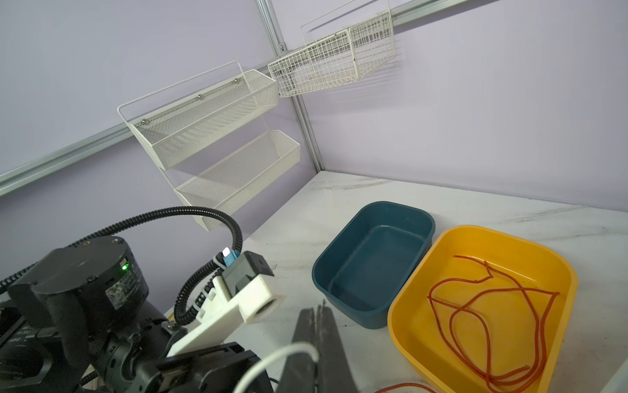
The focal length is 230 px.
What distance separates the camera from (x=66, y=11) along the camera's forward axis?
42.5 centimetres

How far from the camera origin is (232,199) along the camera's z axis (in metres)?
0.556

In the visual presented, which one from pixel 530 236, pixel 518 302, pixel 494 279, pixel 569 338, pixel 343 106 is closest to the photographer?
pixel 569 338

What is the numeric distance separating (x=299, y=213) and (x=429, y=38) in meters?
0.527

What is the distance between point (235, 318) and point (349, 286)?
32.1 centimetres

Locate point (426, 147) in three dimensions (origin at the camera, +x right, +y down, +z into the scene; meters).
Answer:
(0.297, -0.121, 0.606)

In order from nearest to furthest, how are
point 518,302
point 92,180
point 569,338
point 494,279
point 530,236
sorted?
point 569,338
point 518,302
point 494,279
point 530,236
point 92,180

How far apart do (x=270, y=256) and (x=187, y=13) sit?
61.2cm

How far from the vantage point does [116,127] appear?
19.36 inches

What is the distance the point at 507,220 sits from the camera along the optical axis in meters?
0.463

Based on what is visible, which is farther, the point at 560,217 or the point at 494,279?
the point at 560,217

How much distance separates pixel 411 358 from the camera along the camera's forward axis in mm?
289

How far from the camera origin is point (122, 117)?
0.489 m

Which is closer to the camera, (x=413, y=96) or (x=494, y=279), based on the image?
(x=494, y=279)

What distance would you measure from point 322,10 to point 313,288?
63.7 centimetres

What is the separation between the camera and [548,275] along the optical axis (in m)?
0.336

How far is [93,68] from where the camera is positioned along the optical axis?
462 mm

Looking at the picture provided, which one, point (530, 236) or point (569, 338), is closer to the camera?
point (569, 338)

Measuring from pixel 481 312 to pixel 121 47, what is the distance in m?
0.828

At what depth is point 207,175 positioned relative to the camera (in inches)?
24.94

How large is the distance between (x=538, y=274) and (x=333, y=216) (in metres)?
0.424

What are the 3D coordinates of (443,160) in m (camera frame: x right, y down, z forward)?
(0.335, -0.088, 0.595)

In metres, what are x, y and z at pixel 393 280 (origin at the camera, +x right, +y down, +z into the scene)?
(0.151, 0.149, 0.443)
